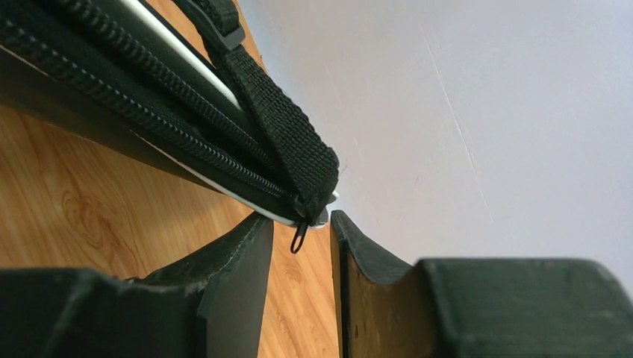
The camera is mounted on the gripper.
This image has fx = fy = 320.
**Question:** I want to know how far the black webbing strap is from the camera. Give it in cm.
**Answer:** 12.0

**Question:** lateral offset of the bag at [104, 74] from the end effector's fingertips. Give it in cm.
**Answer:** 4.4 left

**Question:** How far back from the lens is the bag in cm?
**Answer:** 7.6

**Question:** Sideways adjustment for the black webbing strap in cm?
**Answer:** 0.3 right

**Question:** What distance lies between the zip at [20, 42] and the tips of the gripper in cm?
**Answer:** 11.0

